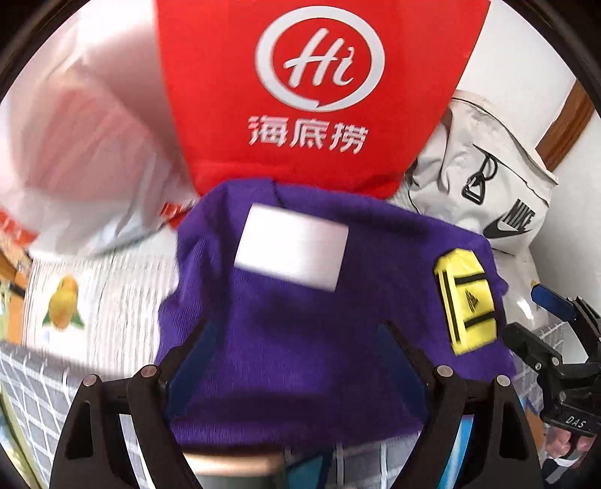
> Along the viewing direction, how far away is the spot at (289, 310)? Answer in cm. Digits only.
18.8
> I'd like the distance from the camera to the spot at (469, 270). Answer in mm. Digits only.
205
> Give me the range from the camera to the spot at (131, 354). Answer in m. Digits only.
0.153
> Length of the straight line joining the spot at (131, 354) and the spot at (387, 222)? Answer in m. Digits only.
0.278
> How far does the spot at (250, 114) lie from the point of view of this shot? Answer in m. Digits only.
0.147
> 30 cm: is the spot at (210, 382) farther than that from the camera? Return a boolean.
False
